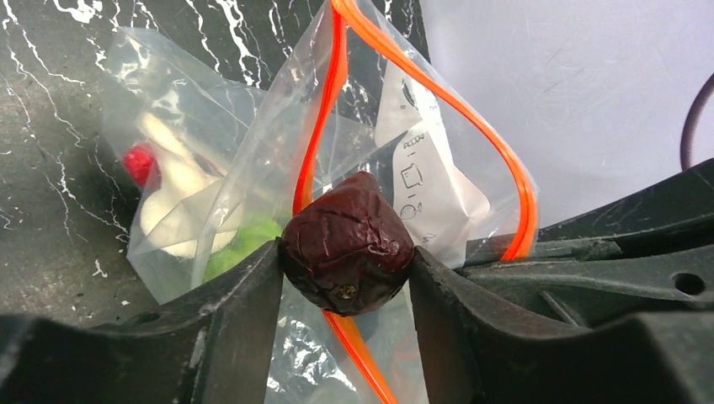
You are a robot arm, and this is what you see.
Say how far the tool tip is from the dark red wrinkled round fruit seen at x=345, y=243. I'd put it at 2.5 cm.
